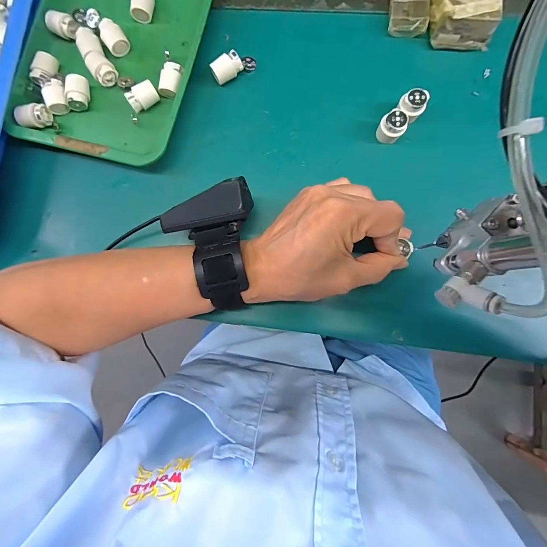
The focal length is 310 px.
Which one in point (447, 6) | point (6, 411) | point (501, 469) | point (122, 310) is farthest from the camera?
point (501, 469)

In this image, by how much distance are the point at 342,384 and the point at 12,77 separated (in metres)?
0.423

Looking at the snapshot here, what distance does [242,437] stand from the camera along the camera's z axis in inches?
9.01

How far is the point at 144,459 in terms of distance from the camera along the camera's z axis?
0.706 feet

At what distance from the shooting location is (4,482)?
14.6cm

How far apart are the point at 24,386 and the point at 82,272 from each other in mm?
73

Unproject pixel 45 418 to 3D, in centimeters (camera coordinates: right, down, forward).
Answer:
(-13.1, 8.1, 17.8)

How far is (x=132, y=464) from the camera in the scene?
0.205 meters

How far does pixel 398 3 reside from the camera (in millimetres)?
270

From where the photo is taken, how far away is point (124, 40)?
0.869 ft

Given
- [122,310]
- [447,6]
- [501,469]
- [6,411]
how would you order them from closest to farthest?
[6,411] → [122,310] → [447,6] → [501,469]

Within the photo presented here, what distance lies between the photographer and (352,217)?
7.64 inches

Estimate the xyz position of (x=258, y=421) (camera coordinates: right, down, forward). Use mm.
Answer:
(-13, 109, 248)

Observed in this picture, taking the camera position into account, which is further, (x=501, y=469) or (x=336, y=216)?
(x=501, y=469)

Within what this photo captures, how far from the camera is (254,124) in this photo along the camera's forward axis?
0.915 feet

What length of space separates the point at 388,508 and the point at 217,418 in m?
0.118

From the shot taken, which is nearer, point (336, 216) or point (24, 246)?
point (336, 216)

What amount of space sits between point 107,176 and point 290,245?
0.661 ft

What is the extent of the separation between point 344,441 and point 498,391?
0.965 meters

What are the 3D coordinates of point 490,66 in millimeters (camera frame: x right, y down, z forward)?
(195, -189, 280)

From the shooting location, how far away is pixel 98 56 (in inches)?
10.21

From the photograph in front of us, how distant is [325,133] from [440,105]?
10.6 cm
